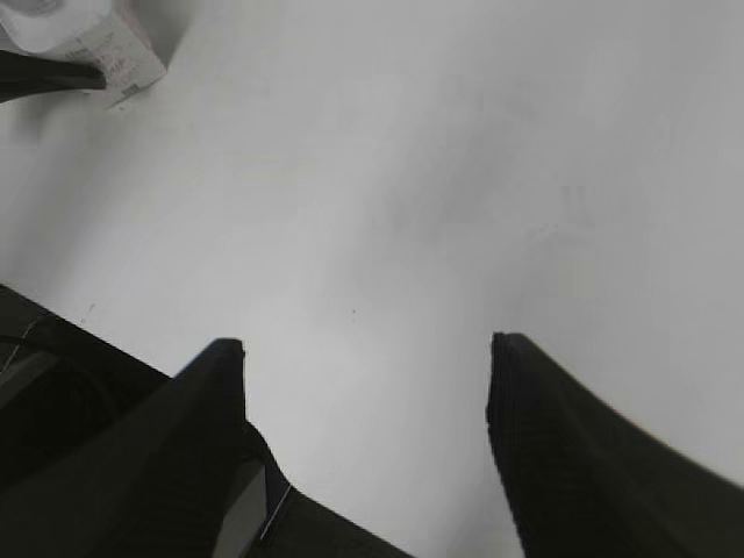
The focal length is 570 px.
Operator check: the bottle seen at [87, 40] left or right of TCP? Left
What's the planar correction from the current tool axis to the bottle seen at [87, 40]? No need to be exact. Left: 15 centimeters / up: 5 centimeters
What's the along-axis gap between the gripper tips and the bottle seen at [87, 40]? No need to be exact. Approximately 24 centimeters
